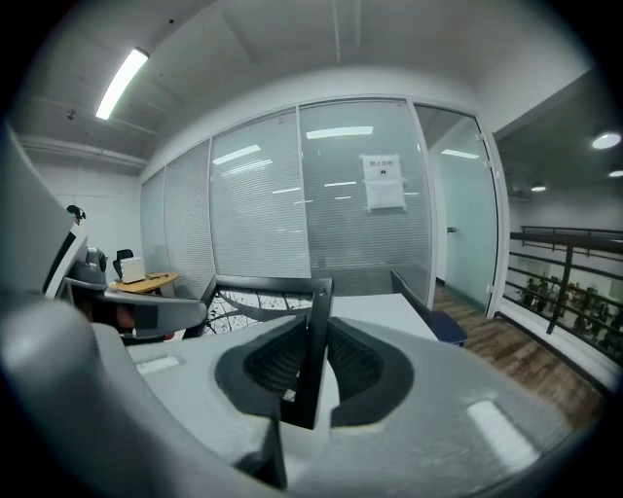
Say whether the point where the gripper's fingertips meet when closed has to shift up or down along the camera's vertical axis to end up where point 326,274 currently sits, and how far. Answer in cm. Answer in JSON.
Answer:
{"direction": "down", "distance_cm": 21.5}

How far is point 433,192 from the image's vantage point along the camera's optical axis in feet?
3.536

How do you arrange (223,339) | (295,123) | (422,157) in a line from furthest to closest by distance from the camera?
(295,123) → (422,157) → (223,339)

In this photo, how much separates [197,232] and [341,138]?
1974mm

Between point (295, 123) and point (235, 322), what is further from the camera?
point (295, 123)

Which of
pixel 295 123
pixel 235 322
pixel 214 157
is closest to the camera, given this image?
pixel 235 322

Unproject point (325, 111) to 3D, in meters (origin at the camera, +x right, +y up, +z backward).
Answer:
(0.124, 1.343, -1.166)

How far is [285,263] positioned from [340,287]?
0.563 m

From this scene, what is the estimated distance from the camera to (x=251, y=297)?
139 mm

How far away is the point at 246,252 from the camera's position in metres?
1.459

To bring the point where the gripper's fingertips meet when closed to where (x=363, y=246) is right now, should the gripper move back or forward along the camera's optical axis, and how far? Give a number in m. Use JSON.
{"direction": "forward", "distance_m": 1.144}

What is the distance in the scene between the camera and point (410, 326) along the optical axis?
1.406 ft

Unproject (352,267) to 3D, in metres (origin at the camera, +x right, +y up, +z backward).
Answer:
(0.356, -0.200, -1.286)

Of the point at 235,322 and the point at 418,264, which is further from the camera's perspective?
the point at 418,264

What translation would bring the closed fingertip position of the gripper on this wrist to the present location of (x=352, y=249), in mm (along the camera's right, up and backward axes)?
(356, 20, -1163)

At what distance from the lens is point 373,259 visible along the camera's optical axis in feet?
4.089

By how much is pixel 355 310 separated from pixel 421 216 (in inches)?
42.84

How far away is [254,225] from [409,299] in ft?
4.607

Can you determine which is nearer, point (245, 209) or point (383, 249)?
point (383, 249)

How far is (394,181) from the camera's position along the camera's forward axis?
1138mm

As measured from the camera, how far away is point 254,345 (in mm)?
63

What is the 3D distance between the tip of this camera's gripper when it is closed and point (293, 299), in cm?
2.6

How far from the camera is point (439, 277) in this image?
7.508ft

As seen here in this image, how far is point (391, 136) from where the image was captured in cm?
109.0

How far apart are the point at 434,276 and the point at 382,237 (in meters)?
0.662

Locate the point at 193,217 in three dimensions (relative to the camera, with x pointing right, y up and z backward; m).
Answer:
(-1.559, 0.369, -1.590)

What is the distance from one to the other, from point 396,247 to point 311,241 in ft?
2.523
